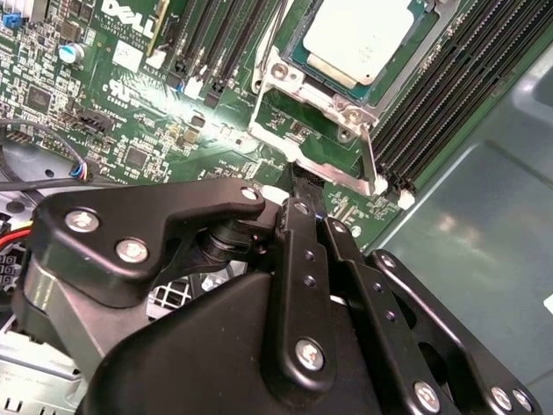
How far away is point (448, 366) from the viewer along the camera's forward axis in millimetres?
95

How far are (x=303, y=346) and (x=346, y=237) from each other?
0.067m

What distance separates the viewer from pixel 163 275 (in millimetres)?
95

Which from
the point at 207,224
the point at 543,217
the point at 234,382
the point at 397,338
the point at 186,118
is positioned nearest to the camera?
the point at 234,382

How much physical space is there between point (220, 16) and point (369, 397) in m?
0.169

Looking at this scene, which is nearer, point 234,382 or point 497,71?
point 234,382

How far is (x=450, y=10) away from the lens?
0.167 meters

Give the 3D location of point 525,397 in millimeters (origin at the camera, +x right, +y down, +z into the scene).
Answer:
(62, 47, 86)

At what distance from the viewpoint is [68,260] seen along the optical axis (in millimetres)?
65

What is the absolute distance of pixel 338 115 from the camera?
0.190 metres

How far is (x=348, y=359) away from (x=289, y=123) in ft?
0.480

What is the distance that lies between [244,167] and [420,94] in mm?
107

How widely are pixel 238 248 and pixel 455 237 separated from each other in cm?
12.6

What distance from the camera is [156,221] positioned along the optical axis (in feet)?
0.266

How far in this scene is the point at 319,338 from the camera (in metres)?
0.069

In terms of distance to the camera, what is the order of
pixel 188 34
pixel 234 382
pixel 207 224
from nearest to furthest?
1. pixel 234 382
2. pixel 207 224
3. pixel 188 34

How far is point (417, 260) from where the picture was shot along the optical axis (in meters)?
0.201

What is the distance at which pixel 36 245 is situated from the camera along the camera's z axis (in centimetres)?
6.7

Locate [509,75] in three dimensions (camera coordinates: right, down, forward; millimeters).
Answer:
(124, -70, 183)

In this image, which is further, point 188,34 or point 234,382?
point 188,34

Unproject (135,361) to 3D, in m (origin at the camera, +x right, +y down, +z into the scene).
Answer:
(-0.022, 0.024, 0.054)

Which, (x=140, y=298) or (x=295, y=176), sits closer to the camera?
(x=140, y=298)

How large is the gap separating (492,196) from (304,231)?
0.116 meters
